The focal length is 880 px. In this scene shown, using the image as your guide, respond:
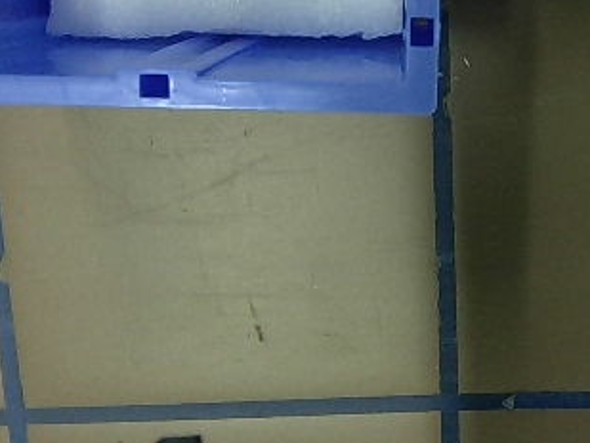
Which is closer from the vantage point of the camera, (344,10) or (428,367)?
(344,10)

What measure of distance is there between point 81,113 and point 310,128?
11.9 cm

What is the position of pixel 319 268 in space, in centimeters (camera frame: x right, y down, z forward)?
(1.4, 2.5, 48.3)

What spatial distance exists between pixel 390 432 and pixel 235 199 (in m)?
0.158

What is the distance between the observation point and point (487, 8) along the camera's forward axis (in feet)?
1.416

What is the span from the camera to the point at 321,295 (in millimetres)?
487

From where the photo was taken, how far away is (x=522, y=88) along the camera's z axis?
441 mm

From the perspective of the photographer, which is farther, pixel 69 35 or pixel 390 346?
pixel 390 346

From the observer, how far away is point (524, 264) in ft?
1.535

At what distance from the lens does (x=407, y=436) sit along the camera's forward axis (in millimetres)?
505

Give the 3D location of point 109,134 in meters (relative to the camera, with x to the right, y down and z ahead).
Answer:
(-0.096, -0.046, 0.476)

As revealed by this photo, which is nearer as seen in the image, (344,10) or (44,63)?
(44,63)

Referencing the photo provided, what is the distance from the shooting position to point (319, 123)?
460 mm

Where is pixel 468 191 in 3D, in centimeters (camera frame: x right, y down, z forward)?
(9.1, -1.5, 46.0)

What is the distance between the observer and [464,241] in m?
0.468

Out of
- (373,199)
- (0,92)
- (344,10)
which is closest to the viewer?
(0,92)

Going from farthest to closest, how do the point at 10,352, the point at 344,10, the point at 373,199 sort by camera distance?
the point at 10,352 → the point at 373,199 → the point at 344,10

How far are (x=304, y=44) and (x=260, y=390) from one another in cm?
20.0

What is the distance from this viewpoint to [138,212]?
1.595ft

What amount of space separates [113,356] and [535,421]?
9.31 inches

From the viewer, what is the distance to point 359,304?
486 millimetres

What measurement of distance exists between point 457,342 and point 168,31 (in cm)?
22.5

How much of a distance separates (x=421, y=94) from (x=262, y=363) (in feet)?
0.735
